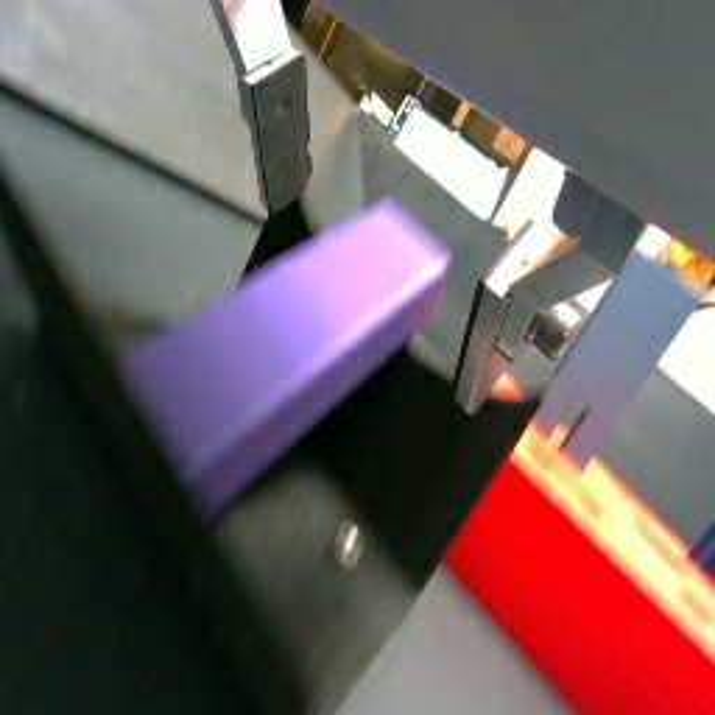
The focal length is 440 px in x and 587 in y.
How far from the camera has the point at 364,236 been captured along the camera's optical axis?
5.75 inches

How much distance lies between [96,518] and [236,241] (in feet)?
0.860

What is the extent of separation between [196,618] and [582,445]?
24.1cm

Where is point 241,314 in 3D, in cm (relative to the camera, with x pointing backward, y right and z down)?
(-11.7, -2.9, -0.9)

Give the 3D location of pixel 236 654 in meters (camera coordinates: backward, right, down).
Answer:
(-0.092, -0.024, 0.047)

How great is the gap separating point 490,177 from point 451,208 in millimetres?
1822

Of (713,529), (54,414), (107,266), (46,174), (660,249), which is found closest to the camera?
(54,414)

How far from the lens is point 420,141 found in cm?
243.3

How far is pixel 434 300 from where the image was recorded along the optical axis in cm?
15.4

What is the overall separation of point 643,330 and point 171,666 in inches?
10.60

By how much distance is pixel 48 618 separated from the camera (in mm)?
79

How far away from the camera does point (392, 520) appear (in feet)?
0.507

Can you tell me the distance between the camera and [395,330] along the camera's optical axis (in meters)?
0.137

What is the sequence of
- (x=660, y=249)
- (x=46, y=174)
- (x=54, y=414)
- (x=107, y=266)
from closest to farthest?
(x=54, y=414), (x=107, y=266), (x=46, y=174), (x=660, y=249)

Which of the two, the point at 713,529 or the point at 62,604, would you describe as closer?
the point at 62,604

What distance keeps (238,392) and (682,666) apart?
0.181 meters

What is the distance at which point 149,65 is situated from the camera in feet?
1.065

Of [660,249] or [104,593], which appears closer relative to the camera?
[104,593]

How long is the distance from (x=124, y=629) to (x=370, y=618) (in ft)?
0.219

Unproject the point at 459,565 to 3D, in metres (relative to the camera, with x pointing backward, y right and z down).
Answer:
(-0.190, 0.048, 0.068)

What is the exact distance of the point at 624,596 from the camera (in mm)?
168

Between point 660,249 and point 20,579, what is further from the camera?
point 660,249

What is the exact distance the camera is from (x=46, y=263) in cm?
10.7
